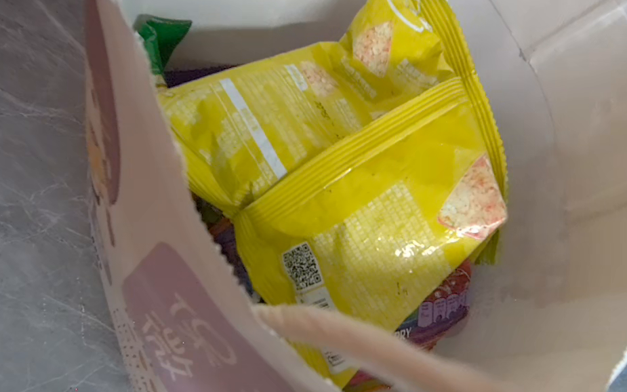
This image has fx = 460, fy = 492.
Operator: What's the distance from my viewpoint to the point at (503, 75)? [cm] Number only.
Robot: 22.1
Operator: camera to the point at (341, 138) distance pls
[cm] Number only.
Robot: 17.8
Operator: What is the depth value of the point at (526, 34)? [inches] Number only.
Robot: 8.1
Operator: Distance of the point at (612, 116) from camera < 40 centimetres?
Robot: yes
